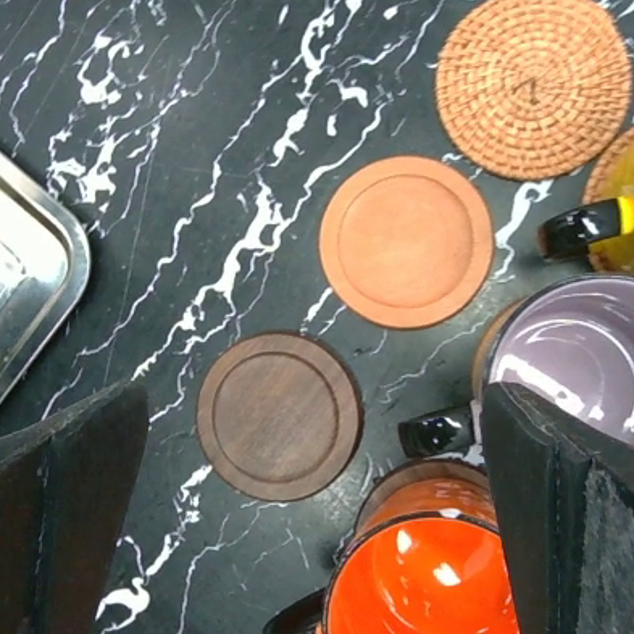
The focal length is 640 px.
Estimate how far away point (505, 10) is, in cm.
32.5
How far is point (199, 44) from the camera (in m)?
0.355
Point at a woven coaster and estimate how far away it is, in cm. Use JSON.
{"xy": [534, 65], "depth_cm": 32.1}
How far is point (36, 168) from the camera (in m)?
0.369
